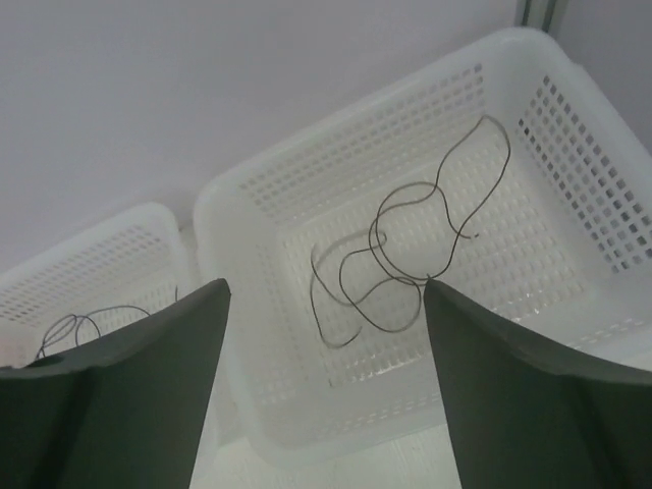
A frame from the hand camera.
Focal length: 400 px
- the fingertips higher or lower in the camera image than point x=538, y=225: lower
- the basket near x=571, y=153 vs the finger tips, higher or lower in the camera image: higher
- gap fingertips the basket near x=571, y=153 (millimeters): 308
